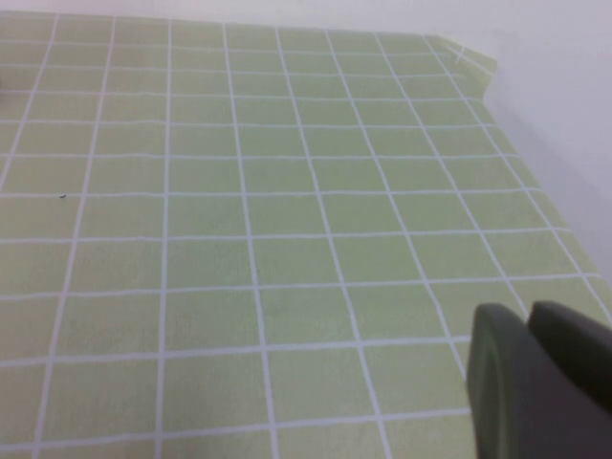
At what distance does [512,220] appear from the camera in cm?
37.3

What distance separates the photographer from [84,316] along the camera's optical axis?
0.926 feet

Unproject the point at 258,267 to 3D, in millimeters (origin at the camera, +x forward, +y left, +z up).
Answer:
(319, 22, -17)

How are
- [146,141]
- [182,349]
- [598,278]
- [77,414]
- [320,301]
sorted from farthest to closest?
[146,141]
[598,278]
[320,301]
[182,349]
[77,414]

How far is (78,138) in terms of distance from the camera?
389mm

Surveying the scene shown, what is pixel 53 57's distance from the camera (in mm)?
464

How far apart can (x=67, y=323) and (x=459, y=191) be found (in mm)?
257

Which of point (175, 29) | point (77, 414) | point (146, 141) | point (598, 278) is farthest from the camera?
point (175, 29)

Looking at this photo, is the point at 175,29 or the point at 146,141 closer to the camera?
the point at 146,141

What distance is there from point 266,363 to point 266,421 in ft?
0.096

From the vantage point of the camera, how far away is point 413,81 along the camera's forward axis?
0.500 m

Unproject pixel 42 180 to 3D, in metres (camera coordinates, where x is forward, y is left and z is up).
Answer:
(0.353, 0.156, 0.034)

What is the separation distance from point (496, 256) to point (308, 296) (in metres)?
0.122

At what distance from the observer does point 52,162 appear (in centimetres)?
36.8

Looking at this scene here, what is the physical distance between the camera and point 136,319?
284 mm

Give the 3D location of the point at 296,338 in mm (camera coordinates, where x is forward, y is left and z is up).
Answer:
(286, 1, -51)

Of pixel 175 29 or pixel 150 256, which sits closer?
pixel 150 256

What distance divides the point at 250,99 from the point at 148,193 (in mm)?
135

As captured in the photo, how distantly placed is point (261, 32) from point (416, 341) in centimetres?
35.9

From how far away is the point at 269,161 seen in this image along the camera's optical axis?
39.3 centimetres

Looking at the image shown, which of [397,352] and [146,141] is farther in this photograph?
[146,141]

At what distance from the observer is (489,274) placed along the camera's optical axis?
334 millimetres

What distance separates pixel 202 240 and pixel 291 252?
0.169 ft
